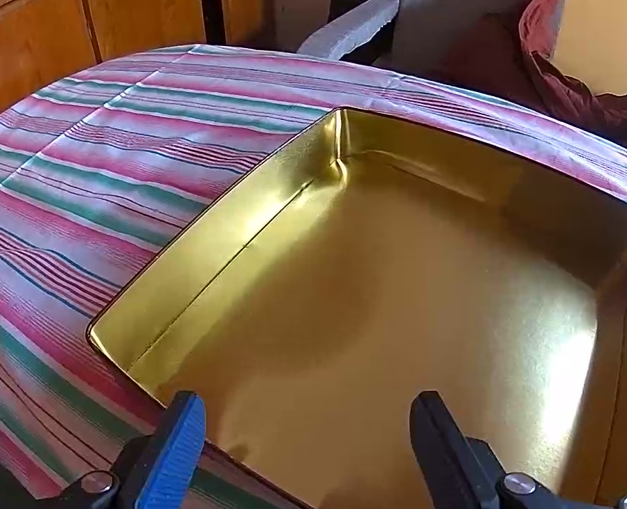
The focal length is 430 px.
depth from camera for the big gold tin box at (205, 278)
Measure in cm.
27.3 centimetres
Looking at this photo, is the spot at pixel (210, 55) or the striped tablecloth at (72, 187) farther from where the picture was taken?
the spot at pixel (210, 55)
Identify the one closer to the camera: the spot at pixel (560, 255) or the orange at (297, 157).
I don't see the orange anywhere in the frame.
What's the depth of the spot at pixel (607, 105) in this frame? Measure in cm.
66.6 centimetres
